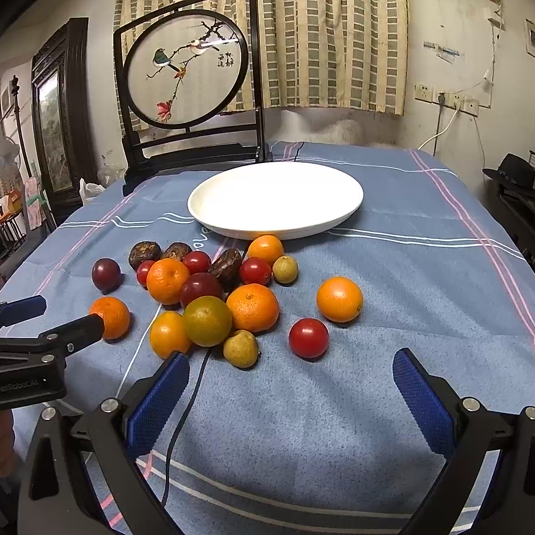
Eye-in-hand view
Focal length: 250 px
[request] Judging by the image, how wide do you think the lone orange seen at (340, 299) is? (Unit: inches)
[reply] 1.5 in
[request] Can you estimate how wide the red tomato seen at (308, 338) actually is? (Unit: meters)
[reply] 0.030 m
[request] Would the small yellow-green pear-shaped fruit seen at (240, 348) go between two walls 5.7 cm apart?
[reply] yep
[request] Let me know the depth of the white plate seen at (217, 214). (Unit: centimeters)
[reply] 35.3 cm
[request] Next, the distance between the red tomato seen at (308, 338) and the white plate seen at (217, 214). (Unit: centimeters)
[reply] 25.5 cm
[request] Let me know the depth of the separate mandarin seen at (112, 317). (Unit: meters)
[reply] 0.187 m
